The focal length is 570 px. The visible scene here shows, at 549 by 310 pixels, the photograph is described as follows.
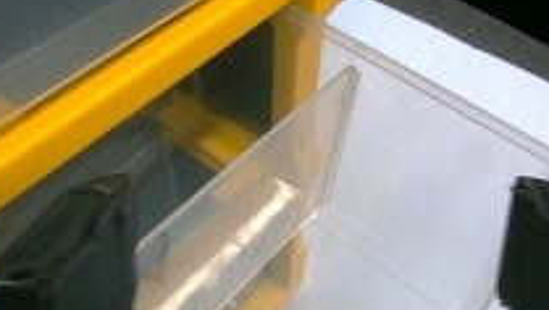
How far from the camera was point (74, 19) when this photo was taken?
127mm

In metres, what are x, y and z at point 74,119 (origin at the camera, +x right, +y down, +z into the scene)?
(-0.046, -0.008, 0.131)

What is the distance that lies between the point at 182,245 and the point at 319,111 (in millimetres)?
60

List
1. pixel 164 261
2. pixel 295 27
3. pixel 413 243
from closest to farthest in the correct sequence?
1. pixel 164 261
2. pixel 295 27
3. pixel 413 243

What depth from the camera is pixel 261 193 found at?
174mm

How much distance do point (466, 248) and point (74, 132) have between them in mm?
136

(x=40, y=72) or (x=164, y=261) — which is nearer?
(x=40, y=72)

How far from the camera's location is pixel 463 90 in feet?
1.51

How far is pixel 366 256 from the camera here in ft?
1.17

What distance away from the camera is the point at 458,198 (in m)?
0.18

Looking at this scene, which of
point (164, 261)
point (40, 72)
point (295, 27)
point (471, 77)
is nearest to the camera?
point (40, 72)

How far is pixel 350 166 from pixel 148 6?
0.10m

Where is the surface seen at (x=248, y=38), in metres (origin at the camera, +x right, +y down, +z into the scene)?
(-0.009, -0.041, 0.203)

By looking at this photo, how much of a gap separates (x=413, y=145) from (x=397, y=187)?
22 millimetres

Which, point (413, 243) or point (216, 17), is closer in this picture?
point (216, 17)

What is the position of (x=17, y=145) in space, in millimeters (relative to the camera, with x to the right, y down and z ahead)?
(-56, -2, 123)

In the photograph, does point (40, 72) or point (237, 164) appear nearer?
point (40, 72)

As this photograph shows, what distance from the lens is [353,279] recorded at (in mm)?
344

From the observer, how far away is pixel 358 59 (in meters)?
0.18

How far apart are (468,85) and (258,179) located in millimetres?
346

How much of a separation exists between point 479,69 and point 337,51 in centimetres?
33.2

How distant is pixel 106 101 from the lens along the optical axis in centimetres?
13.6

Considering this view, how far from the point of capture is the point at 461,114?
6.47 inches
